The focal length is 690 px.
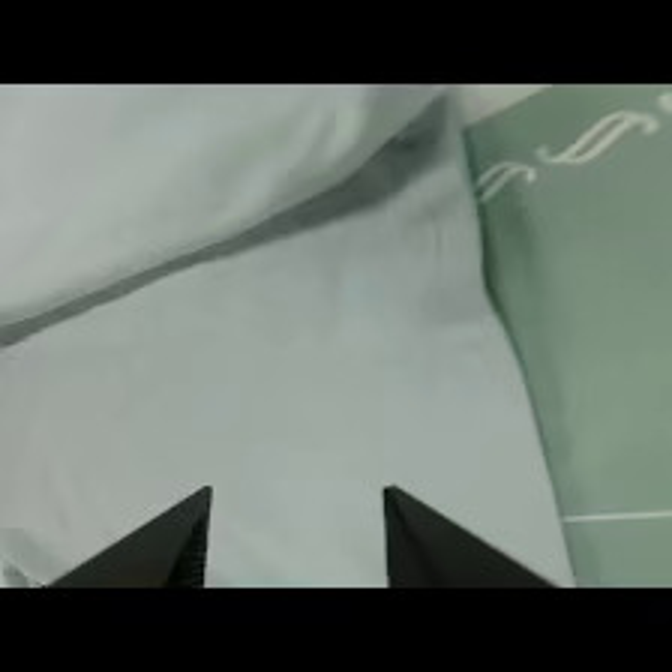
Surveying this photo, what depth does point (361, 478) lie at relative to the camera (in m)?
0.295

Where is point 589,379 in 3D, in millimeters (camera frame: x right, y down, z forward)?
(94, 2, 218)

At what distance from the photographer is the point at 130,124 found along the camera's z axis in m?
0.306

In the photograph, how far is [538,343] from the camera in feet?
0.737

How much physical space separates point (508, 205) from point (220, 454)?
0.191 meters

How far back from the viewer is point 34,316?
1.348ft

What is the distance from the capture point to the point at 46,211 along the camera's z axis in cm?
35.5

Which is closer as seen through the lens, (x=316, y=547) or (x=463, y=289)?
(x=463, y=289)

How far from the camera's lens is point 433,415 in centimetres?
26.1

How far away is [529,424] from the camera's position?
0.237 meters

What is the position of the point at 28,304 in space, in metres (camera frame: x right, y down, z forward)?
(-0.151, -0.040, 0.394)

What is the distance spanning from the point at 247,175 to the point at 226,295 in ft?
0.187

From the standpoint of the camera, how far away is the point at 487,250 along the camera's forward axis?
8.92 inches

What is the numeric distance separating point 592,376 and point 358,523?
5.02 inches

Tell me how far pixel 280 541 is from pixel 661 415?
0.191m

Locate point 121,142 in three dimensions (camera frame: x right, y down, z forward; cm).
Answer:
(-7.7, -10.5, 31.2)

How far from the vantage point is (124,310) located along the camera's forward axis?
1.183 feet

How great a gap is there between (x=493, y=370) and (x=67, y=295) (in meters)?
0.243

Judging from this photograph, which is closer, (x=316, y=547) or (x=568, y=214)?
(x=568, y=214)

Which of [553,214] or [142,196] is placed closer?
[553,214]

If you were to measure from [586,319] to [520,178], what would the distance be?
4.8 centimetres
